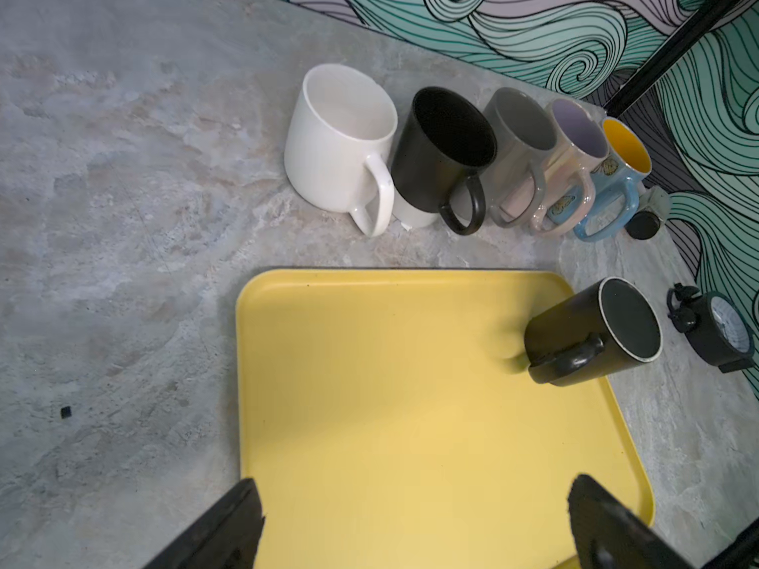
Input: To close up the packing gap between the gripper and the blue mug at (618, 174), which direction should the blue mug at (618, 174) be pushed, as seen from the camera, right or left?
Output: left
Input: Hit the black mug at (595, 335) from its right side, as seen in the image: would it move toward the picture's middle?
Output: yes
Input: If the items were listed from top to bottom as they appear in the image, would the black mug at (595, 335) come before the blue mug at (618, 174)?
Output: no
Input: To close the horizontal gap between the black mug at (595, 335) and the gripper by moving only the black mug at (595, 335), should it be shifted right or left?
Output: left
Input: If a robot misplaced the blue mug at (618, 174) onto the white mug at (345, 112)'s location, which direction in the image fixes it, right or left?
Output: right
